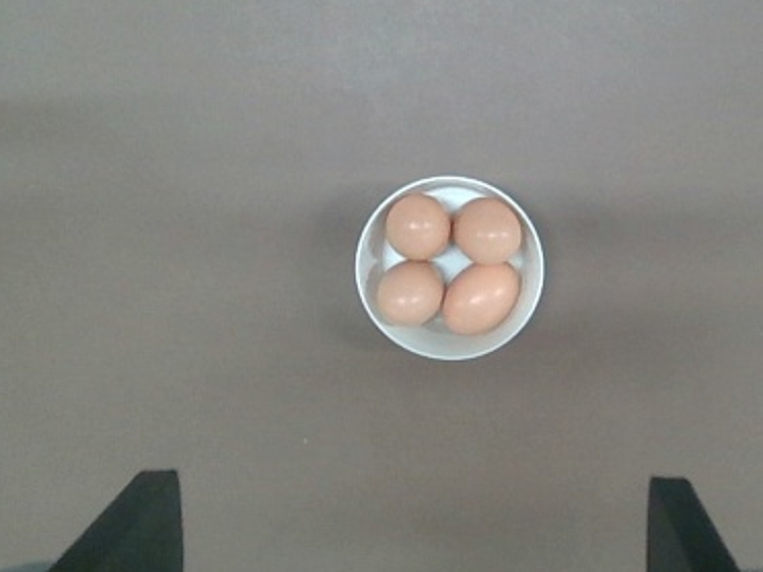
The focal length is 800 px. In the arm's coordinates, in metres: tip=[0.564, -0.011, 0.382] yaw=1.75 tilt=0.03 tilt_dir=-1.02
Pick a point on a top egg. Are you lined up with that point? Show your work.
Top egg: at (490, 235)
Where the gripper would land: (464, 235)
Offset right in the picture ≈ 0.016 m
Offset up in the picture ≈ 0.001 m
Picture right, in the arm's axes = (cos(yaw), sin(yaw)) = (cos(1.75), sin(1.75)) = (-0.178, 0.984)
Picture up, in the arm's axes = (-sin(yaw), cos(yaw)) = (-0.984, -0.178)
Move = offset right × picture right + offset up × picture up = 0.016 × (-0.178, 0.984) + 0.001 × (-0.984, -0.178) = (-0.004, 0.016) m
Target = tip + move = (0.564, -0.011) + (-0.004, 0.016) = (0.560, 0.005) m
Distance to move = √((-0.004)² + 0.016²) = 0.016 m
Lined up (within 0.02 m)? 0.016 < 0.02, so yes
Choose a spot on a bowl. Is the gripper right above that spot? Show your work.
Bowl: at (430, 338)
Where the gripper would land: (464, 235)
Offset right in the picture ≈ -0.024 m
Offset up in the picture ≈ -0.069 m
Picture right, in the arm's axes = (cos(yaw), sin(yaw)) = (cos(1.75), sin(1.75)) = (-0.178, 0.984)
Picture up, in the arm's axes = (-sin(yaw), cos(yaw)) = (-0.984, -0.178)
Move = offset right × picture right + offset up × picture up = -0.024 × (-0.178, 0.984) + (-0.069) × (-0.984, -0.178) = (0.072, -0.011) m
Target = tip + move = (0.564, -0.011) + (0.072, -0.011) = (0.636, -0.022) m
Distance to move = √(0.072² + (-0.011)²) = 0.073 m
Lined up (within 0.02 m)? 0.073 ≥ 0.02, so no
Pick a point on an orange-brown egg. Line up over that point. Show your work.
Orange-brown egg: at (412, 287)
Where the gripper would land: (464, 235)
Offset right in the picture ≈ -0.033 m
Offset up in the picture ≈ -0.032 m
Picture right, in the arm's axes = (cos(yaw), sin(yaw)) = (cos(1.75), sin(1.75)) = (-0.178, 0.984)
Picture up, in the arm's axes = (-sin(yaw), cos(yaw)) = (-0.984, -0.178)
Move = offset right × picture right + offset up × picture up = -0.033 × (-0.178, 0.984) + (-0.032) × (-0.984, -0.178) = (0.037, -0.027) m
Target = tip + move = (0.564, -0.011) + (0.037, -0.027) = (0.601, -0.038) m
Distance to move = √(0.037² + (-0.027)²) = 0.046 m
Lined up already (within 0.02 m)? 0.046 ≥ 0.02, so no
